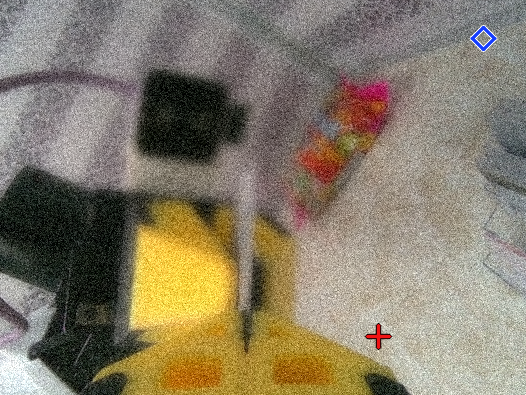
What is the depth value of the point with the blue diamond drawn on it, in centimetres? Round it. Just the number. 46
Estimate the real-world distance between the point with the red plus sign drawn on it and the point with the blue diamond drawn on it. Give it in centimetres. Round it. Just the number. 37
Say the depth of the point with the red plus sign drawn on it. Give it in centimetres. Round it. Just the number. 41
